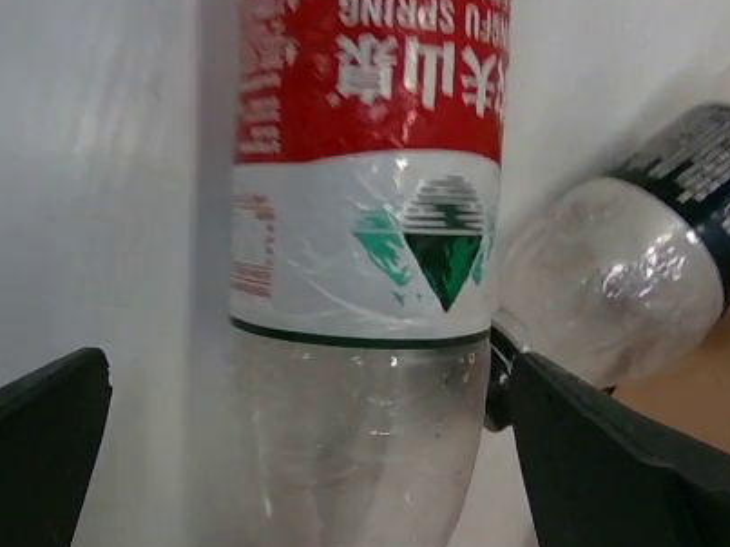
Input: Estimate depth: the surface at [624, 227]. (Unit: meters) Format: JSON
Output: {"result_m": 0.199}
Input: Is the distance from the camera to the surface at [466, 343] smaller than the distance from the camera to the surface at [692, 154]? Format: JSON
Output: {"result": true}
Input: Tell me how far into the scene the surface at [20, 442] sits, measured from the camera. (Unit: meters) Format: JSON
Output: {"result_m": 0.107}
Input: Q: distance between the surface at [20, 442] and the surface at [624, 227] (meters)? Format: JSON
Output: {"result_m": 0.160}
